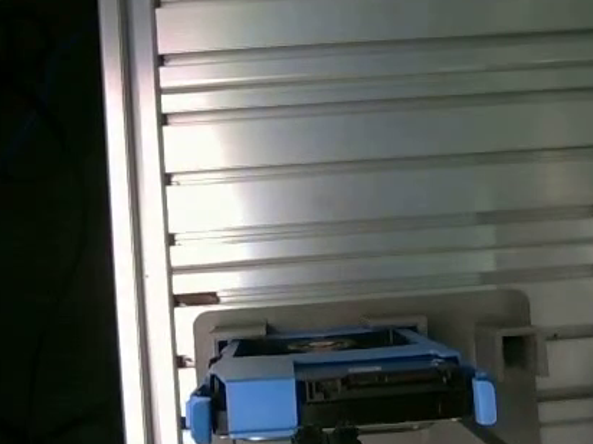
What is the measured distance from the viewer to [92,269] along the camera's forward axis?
1.197 m

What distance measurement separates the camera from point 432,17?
0.387 metres

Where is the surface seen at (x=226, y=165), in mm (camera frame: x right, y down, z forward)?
(-46, -37, 376)

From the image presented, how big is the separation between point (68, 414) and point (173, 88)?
1.014 meters

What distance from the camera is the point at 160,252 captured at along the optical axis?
370mm

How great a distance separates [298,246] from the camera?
1.227ft

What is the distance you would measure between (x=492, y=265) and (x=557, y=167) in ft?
0.260

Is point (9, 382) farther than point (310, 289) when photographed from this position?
Yes

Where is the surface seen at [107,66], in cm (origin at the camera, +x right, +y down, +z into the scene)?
(-12.5, -10.3, 37.7)

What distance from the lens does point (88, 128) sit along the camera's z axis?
4.021ft

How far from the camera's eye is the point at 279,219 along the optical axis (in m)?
0.375

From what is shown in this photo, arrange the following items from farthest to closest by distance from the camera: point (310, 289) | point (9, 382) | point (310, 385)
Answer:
point (9, 382) → point (310, 289) → point (310, 385)

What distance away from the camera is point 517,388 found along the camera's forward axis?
1.199 ft

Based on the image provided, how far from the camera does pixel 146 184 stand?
1.225ft

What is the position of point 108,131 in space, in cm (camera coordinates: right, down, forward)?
(-12.4, -6.0, 37.4)

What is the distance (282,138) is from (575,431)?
27.3 centimetres

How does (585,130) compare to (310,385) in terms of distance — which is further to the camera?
(585,130)

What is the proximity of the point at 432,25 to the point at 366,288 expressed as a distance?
182 mm

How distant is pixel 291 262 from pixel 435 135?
12.7 cm

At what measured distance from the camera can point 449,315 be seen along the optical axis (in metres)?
0.367

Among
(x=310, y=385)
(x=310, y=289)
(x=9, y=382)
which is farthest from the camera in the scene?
(x=9, y=382)

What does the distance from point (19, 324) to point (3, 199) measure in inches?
10.56

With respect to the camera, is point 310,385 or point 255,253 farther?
point 255,253
